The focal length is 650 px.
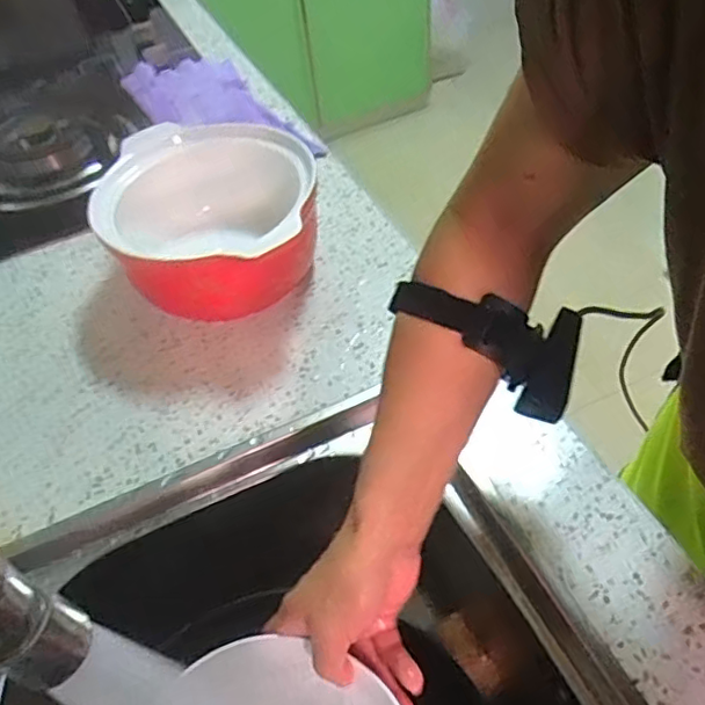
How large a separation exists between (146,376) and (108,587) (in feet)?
0.623

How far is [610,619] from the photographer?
427 mm

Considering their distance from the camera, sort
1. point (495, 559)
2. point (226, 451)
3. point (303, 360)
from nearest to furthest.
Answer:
1. point (495, 559)
2. point (226, 451)
3. point (303, 360)

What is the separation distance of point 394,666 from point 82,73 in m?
0.869

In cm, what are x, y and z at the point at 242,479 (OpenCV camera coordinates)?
(-9.0, 10.4, 53.5)

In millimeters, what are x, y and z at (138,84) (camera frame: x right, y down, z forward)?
(-305, -383, 933)

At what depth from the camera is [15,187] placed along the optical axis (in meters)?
0.797

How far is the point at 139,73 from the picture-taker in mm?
945

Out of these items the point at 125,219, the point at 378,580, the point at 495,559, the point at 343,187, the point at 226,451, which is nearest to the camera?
the point at 378,580

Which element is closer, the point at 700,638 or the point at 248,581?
the point at 700,638

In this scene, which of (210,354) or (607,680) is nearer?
(607,680)

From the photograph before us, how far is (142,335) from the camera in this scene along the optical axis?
2.107ft

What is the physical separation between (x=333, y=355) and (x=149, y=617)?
266mm

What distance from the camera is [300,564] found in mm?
564

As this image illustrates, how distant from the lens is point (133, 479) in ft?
1.747

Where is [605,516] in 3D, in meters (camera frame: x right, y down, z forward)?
(0.183, 0.119, 0.473)

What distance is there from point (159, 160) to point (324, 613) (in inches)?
19.38

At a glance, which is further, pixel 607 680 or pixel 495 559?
pixel 495 559

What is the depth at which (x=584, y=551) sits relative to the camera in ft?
1.503

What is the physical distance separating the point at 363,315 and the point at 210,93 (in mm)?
499

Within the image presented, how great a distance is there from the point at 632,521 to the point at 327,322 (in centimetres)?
31.4

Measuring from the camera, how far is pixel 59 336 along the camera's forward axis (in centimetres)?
65.1

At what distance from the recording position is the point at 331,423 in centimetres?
55.3
